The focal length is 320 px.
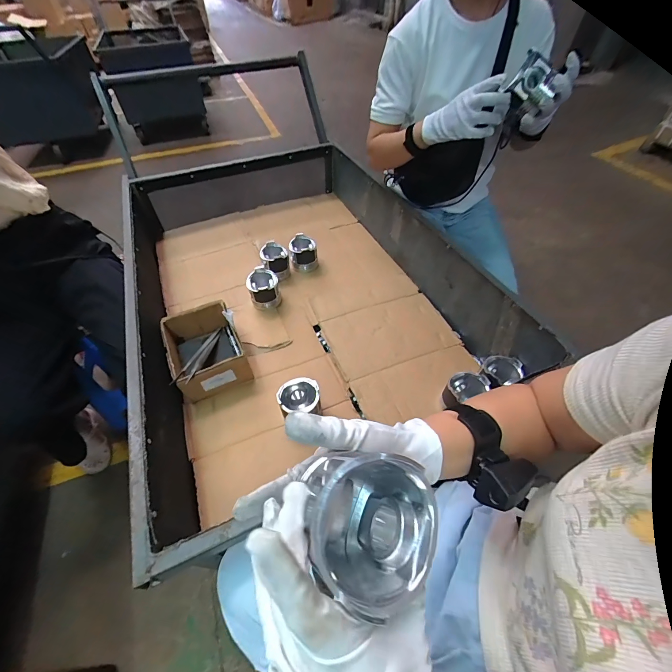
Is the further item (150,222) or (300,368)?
(150,222)

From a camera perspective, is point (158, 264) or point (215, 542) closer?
point (215, 542)

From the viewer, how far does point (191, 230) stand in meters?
1.18

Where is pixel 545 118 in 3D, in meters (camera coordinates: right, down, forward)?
(0.463, -0.481, 0.710)

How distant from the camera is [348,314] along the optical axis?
2.968ft

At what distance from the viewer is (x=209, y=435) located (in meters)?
0.67

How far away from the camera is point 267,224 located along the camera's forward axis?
1222 millimetres

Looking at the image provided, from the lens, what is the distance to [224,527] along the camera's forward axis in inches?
16.03

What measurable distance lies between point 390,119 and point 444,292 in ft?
1.73

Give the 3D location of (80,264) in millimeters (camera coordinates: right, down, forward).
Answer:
(-650, -181, 815)

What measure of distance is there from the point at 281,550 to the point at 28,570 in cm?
123.8

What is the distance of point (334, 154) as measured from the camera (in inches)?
50.27

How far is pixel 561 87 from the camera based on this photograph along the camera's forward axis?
2.133ft

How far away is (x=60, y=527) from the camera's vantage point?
3.226 feet

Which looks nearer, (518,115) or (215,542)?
(215,542)

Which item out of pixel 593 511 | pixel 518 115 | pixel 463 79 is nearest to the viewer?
pixel 593 511

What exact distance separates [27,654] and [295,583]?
1207 millimetres

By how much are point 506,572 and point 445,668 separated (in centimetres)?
11.8

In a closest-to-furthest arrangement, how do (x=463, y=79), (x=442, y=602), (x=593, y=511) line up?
(x=593, y=511)
(x=442, y=602)
(x=463, y=79)

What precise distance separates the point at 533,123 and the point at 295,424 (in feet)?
2.80

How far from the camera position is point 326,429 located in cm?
25.7

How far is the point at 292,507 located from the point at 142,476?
0.35 meters

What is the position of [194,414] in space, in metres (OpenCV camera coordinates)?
(-0.309, 0.171, 0.700)
